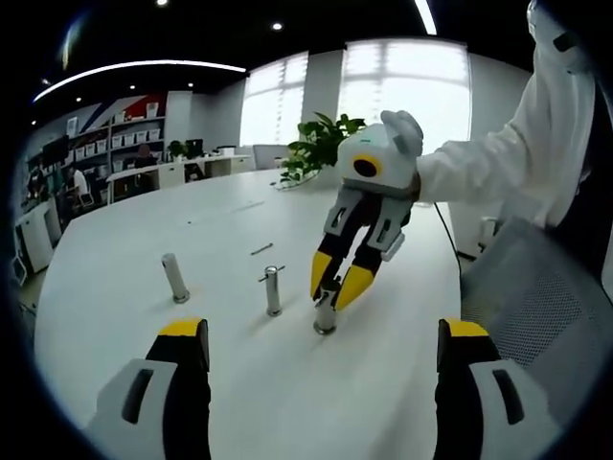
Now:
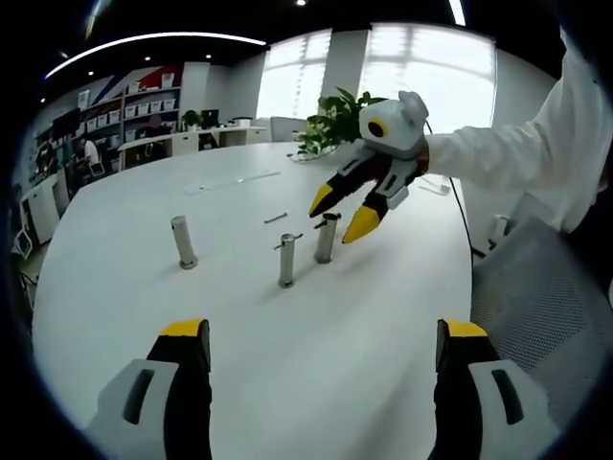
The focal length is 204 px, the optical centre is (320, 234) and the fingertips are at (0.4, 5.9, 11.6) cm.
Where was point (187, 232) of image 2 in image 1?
[178, 268]
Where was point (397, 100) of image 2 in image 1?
[381, 122]
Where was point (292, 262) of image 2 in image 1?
[277, 293]
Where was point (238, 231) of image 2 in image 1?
[225, 264]
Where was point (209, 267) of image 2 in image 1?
[201, 300]
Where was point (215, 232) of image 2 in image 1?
[204, 266]
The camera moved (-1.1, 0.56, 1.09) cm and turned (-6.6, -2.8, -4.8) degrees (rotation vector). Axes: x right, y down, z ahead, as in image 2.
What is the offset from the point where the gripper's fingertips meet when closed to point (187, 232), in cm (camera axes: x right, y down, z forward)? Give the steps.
Same point in image 1: (178, 268)
Lens distortion: too large to triangulate
Depth ≈ 20.7 cm
Right of the camera ≈ -15.9 cm
Down from the camera ≈ -0.2 cm
From the fingertips = (right, down, depth) - fingertips = (-15.9, -0.2, 20.7) - (0.4, 5.9, 11.6) = (-16.3, -6.1, 9.1) cm
Between the fingers? no
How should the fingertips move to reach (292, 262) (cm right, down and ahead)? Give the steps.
Same point in image 1: (277, 293)
Lens distortion: small
Corrected for the turn = (277, 293) rotated by (6.6, 2.8, 4.8) degrees = (285, 265)
Parallax in x = 285 - 292 = -7 px, too small to triangulate
Depth ≈ 21.2 cm
Right of the camera = (x - centre x) * depth / focal length = (292 - 320) * 21.2 / 204 = -2.9 cm
Down from the camera = (y - centre y) * depth / focal length = (262 - 234) * 21.2 / 204 = 2.9 cm
From the fingertips = (right, down, depth) - fingertips = (-2.9, 2.9, 21.2) - (0.4, 5.9, 11.6) = (-3.3, -3.0, 9.6) cm
Between the fingers? no
